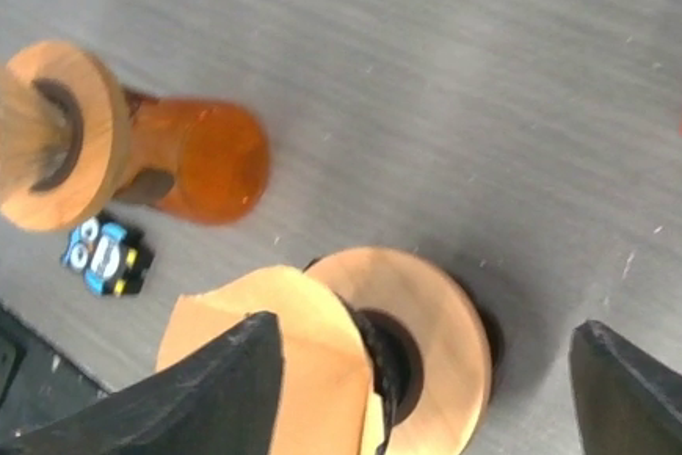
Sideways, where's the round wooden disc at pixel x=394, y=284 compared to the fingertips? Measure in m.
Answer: 0.018 metres left
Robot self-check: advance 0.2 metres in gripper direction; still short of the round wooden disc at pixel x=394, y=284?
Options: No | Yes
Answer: No
